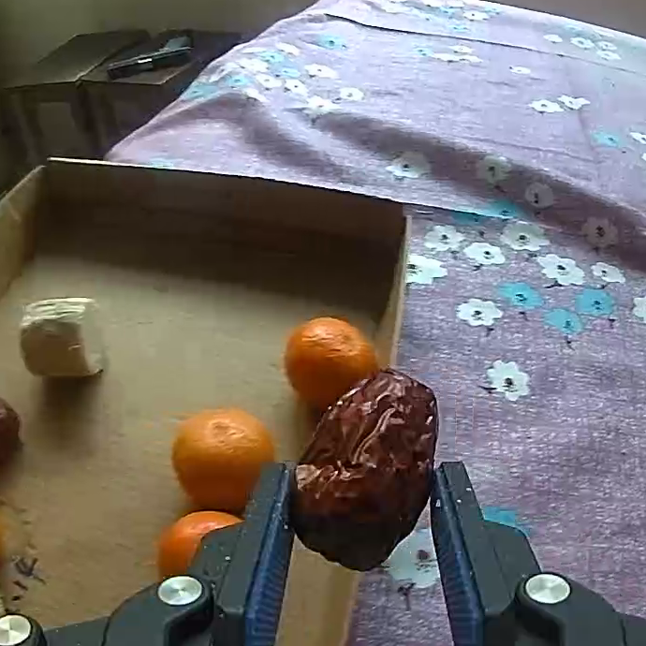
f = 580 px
Prompt: Which of the wrinkled red date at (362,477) or the chunk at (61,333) has the larger y coordinate if y increases downward in the image?
Response: The wrinkled red date

Prompt: Which way, right or left in the camera view, would the wrinkled red date need to slide to close the horizontal gap with the chunk?
Response: Left

Prompt: To blur out the chunk for privacy, which half of the image can stay sharp, right or left?
Response: Right

Prompt: Considering only the wrinkled red date and the chunk, is the chunk in the foreground or the background?
Response: The background

Prompt: Flicking between left and right images of a stereo camera here, which would appear to jump less: the wrinkled red date or the chunk?
Response: The chunk

